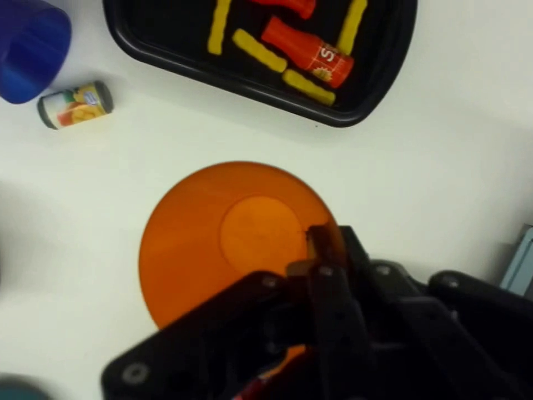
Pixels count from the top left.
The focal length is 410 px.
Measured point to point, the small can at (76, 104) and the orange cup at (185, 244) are two hundred five millimetres apart.
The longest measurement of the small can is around fifty-eight millimetres.
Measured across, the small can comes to twenty-seven millimetres.
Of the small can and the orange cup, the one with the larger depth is the small can.
